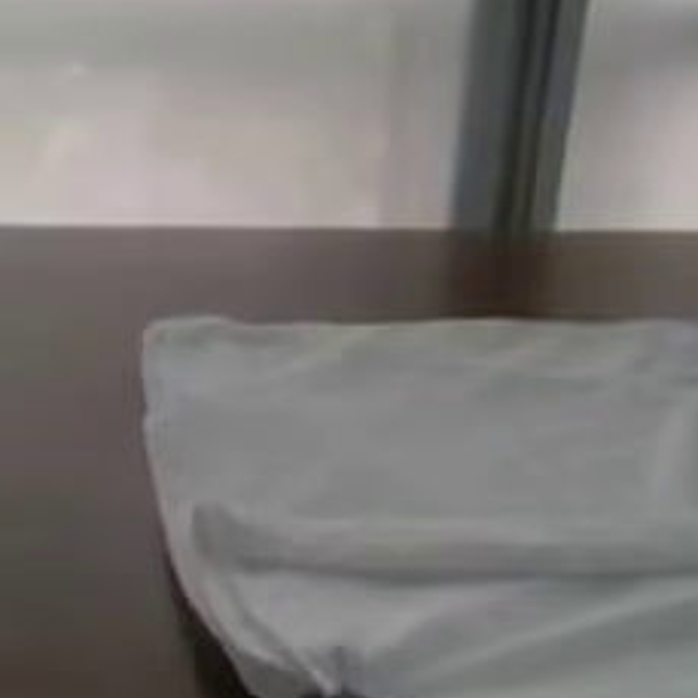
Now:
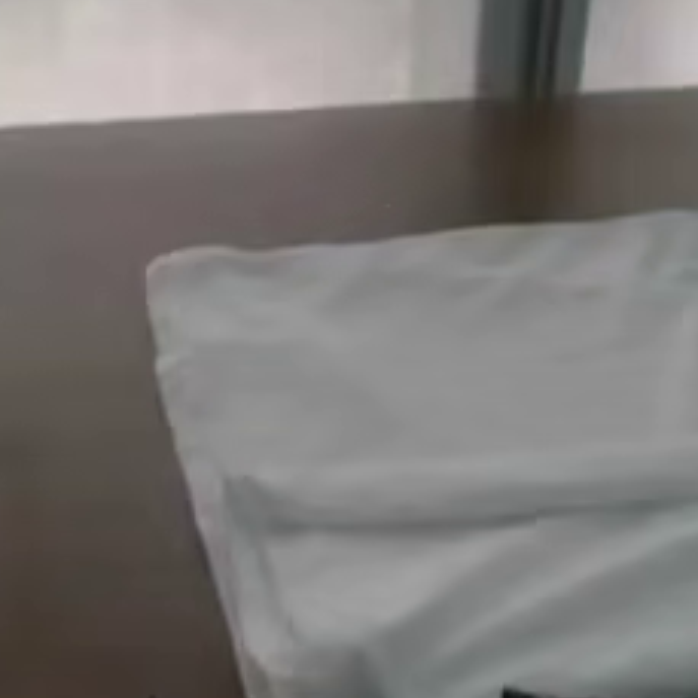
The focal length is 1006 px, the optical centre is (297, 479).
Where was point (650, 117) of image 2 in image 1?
[631, 255]
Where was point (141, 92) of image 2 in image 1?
[110, 209]
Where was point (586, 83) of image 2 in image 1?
[562, 223]
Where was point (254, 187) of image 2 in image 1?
[220, 300]
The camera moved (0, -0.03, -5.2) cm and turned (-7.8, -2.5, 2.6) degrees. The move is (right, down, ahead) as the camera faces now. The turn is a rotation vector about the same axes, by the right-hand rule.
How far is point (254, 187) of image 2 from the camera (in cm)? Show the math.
In image 1: (220, 300)
Lens distortion: small
Corrected for the turn = (220, 300) rotated by (7.8, 2.5, -2.6) degrees = (251, 158)
Parallax in y = 158 - 187 = -29 px
Pixels from centre = 158 - 479 = -321 px
Depth = (focal length * move down - pixels from centre * move ahead) / parallax = (1006 * (-0.03) - (-321) * (-5.2)) / (-29) = (-30.18 - 1669.2) / (-29) = -1699.38 / (-29) = 58.6 cm
